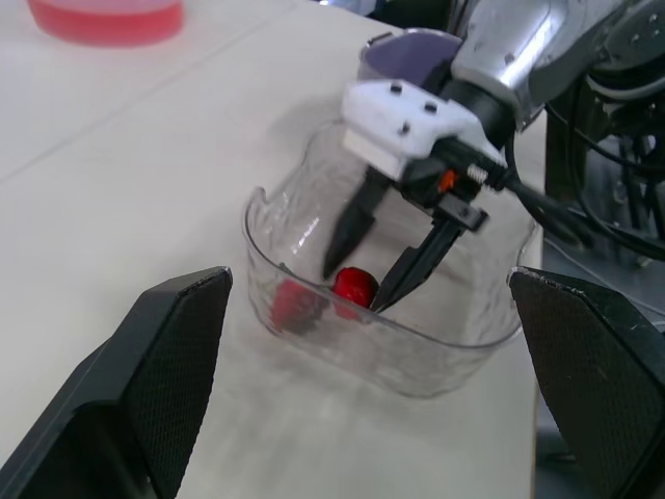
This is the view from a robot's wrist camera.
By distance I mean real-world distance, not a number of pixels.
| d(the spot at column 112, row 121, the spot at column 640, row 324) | 399 mm |
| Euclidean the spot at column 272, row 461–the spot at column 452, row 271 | 180 mm |
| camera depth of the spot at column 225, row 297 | 96 mm |
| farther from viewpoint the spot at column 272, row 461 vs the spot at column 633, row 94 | the spot at column 633, row 94 |
